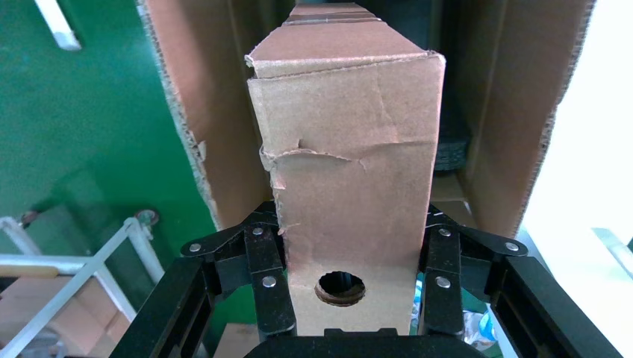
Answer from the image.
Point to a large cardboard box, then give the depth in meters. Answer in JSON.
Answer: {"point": [507, 111], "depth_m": 0.30}
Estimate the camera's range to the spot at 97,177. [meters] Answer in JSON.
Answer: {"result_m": 1.50}
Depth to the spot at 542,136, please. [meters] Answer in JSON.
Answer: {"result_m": 0.24}
